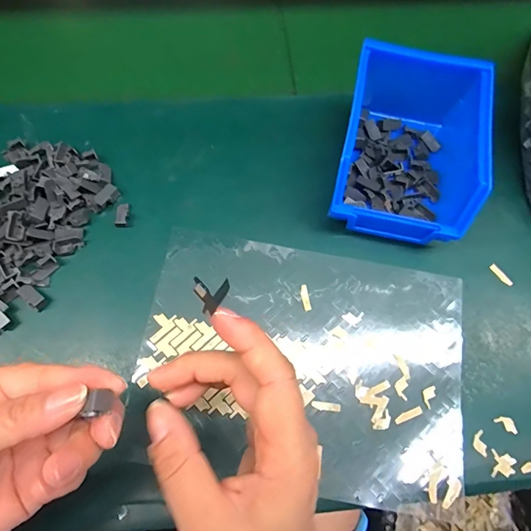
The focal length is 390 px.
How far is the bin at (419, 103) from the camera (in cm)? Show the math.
Endpoints: (441, 54), (402, 241)
Actual span: about 16.0 cm
Apparent span = sqrt((441 - 402)^2 + (241 - 54)^2) = 191 px
Depth = focal length * actual span / apparent span = 390 * 16.0 / 191 = 32.7 cm
